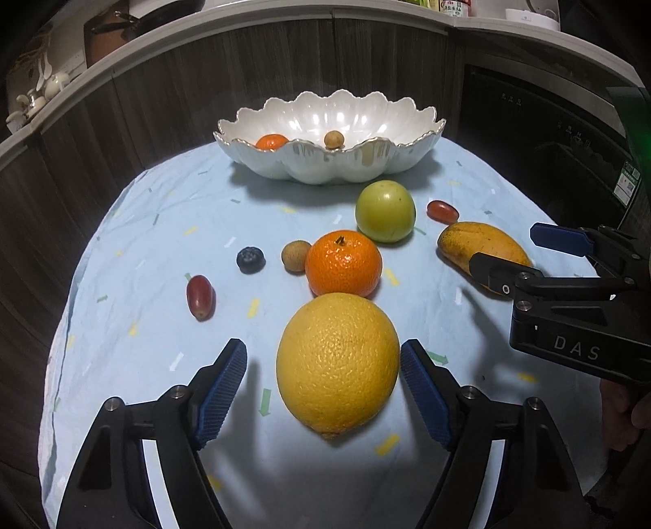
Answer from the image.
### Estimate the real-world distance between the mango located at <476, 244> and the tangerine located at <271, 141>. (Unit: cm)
24.2 centimetres.

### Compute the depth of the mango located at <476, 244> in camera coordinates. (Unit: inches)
5.8 inches.

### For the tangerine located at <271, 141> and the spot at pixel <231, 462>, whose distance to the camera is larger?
The tangerine located at <271, 141>.

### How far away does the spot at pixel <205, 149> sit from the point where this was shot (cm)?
38.2 centimetres.

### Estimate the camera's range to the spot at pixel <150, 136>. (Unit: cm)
48.8 centimetres.

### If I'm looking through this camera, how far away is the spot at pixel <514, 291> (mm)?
92 millimetres.

